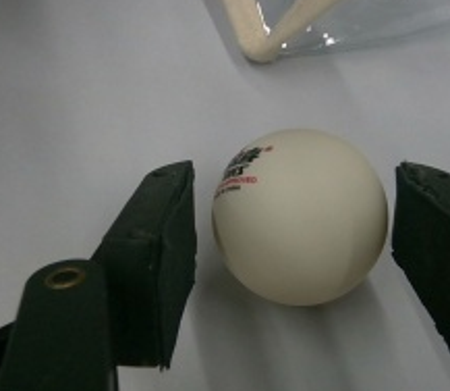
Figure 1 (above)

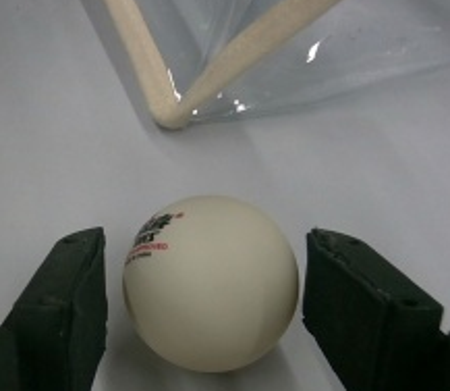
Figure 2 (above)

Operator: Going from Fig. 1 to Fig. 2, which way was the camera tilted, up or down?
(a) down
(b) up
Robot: (b) up
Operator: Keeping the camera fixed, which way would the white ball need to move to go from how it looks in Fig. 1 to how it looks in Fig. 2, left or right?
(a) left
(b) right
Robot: (a) left
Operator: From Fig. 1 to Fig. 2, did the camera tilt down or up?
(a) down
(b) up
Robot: (b) up
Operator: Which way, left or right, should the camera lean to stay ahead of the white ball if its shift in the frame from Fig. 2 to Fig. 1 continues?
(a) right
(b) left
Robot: (a) right
